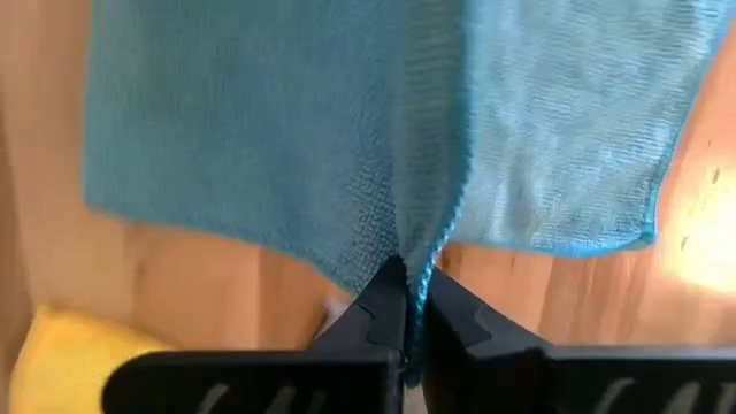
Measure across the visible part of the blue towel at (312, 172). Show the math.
Real size ≈ 23.7 cm
Opposite edges: (84, 172), (662, 172)
Size in pixels = 662 - 84 = 578 px
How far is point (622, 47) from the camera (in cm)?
14.8
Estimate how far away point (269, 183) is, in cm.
13.9
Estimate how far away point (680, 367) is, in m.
0.035
